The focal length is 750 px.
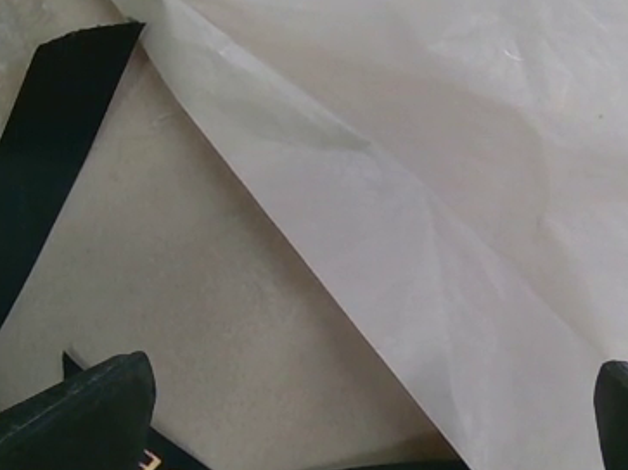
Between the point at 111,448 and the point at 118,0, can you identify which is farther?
the point at 118,0

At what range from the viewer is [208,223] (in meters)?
0.261

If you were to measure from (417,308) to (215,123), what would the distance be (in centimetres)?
8.5

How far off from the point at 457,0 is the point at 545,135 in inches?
2.39

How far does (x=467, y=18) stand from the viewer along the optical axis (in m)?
0.278

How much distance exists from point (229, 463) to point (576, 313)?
129mm

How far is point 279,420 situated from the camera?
10.18 inches

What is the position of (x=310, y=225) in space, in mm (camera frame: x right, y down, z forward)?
(0, -3, 228)

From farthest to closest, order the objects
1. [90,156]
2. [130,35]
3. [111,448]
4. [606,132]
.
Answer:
[606,132] → [90,156] → [130,35] → [111,448]

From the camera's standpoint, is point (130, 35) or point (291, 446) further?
point (291, 446)

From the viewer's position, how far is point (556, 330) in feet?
0.778

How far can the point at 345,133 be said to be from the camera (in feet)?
0.764

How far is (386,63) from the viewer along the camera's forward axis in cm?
27.0

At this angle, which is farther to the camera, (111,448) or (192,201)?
(192,201)

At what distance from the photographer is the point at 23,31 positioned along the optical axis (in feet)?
0.845

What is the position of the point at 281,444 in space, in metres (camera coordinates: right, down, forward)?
(-0.011, 0.072, 0.258)

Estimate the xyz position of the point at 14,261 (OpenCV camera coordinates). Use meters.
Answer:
(-0.094, 0.009, 0.249)

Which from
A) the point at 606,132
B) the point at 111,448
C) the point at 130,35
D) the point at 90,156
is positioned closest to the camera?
the point at 111,448

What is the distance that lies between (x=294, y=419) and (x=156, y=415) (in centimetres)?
4.6

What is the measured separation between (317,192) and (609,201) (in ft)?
0.388

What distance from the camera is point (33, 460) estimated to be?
0.105 metres

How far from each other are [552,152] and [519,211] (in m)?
0.033

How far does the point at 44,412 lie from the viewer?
113 mm
